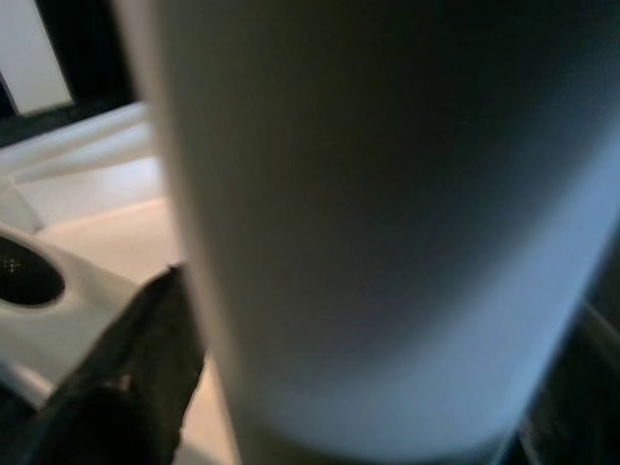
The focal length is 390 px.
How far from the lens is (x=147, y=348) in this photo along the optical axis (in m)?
0.06

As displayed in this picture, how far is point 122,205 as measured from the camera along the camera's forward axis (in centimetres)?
28.9

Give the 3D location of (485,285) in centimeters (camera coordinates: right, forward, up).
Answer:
(2.3, 5.2, -0.8)

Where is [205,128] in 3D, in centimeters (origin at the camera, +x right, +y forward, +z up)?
(-1.2, 4.4, 1.1)

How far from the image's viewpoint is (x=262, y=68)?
1.48 inches

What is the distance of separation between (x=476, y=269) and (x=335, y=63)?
0.106 feet

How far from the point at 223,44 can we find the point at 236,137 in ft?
0.03

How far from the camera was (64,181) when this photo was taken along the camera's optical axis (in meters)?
0.30

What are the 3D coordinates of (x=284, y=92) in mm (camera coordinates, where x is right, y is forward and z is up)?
(-3, 40, 14)

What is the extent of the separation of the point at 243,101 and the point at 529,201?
0.04 m

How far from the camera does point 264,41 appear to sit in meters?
0.04

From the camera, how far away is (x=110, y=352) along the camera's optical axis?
0.06 meters

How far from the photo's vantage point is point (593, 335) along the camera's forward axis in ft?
0.20

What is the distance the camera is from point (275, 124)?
0.04 m

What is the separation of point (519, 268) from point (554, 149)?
0.02m

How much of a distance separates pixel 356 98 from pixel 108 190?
1.002 feet

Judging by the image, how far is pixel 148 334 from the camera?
6.4 cm
